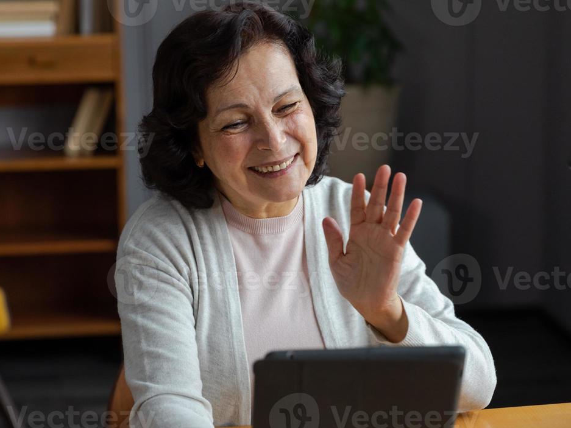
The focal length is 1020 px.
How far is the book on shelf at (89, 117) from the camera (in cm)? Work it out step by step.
Endpoints: (103, 87), (74, 157)
True span ≈ 27.8 cm
Span in pixels = √((103 − 74)² + (157 − 87)²) = 76 px
Depth = focal length × true span ÷ span in pixels = 1020 × 27.8 ÷ 76 = 373.1 cm
